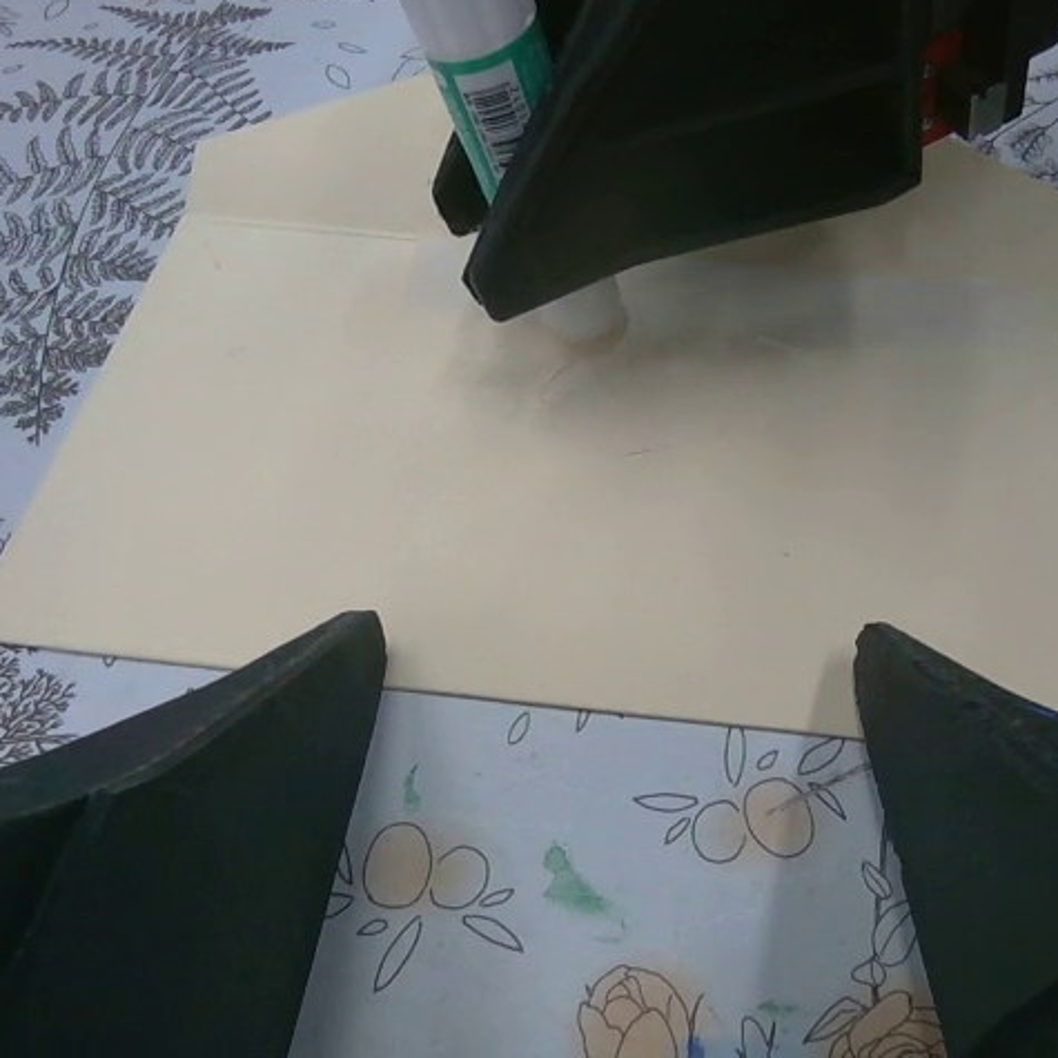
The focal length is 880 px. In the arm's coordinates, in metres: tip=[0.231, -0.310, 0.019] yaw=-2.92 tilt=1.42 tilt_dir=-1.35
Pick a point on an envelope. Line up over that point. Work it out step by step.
Envelope: pixel (851, 422)
Where the gripper would land: (615, 651)
Gap right in the image ≈ 0.048 m
Gap up in the image ≈ 0.052 m
Image right, in the arm's axes = (cos(yaw), sin(yaw)) = (cos(-2.92), sin(-2.92)) = (-0.976, -0.220)
Image up, in the arm's axes = (-sin(yaw), cos(yaw)) = (0.220, -0.976)
Move = gap right × image right + gap up × image up = 0.048 × (-0.976, -0.220) + 0.052 × (0.220, -0.976) = (-0.035, -0.061) m
New position = tip + move = (0.231, -0.310) + (-0.035, -0.061) = (0.196, -0.371) m
Length of the move = √((-0.035)² + (-0.061)²) = 0.070 m
Lined up already (within 0.02 m)? 0.070 ≥ 0.02, so no
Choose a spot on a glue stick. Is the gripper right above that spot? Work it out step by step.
Glue stick: pixel (479, 34)
Where the gripper would land: (615, 651)
Gap right in the image ≈ -0.022 m
Gap up in the image ≈ 0.069 m
Image right, in the arm's axes = (cos(yaw), sin(yaw)) = (cos(-2.92), sin(-2.92)) = (-0.976, -0.220)
Image up, in the arm's axes = (-sin(yaw), cos(yaw)) = (0.220, -0.976)
Move = gap right × image right + gap up × image up = -0.022 × (-0.976, -0.220) + 0.069 × (0.220, -0.976) = (0.037, -0.063) m
New position = tip + move = (0.231, -0.310) + (0.037, -0.063) = (0.268, -0.373) m
Length of the move = √(0.037² + (-0.063)²) = 0.073 m
Lined up (within 0.02 m)? 0.073 ≥ 0.02, so no
